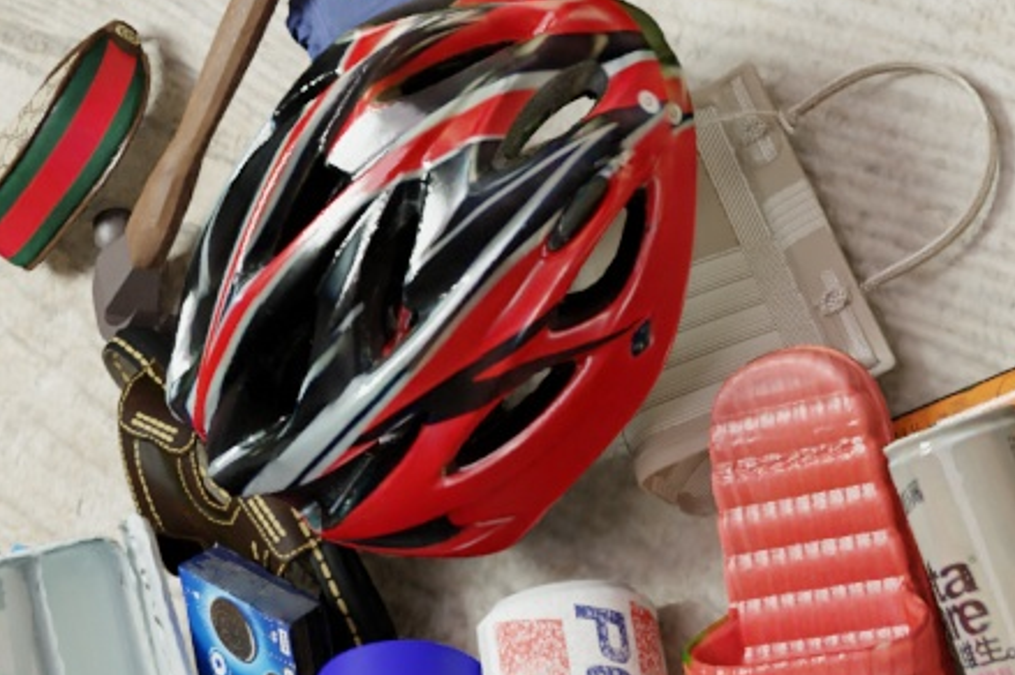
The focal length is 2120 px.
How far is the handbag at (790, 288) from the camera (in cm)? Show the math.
Opposite edges: (749, 63), (659, 499)
True span ≈ 19.5 cm
Apparent span = √((749 − 659)² + (499 − 63)²) = 445 px
Distance from the camera = focal length × true span / apparent span = 2120 × 19.5 / 445 = 92.9 cm
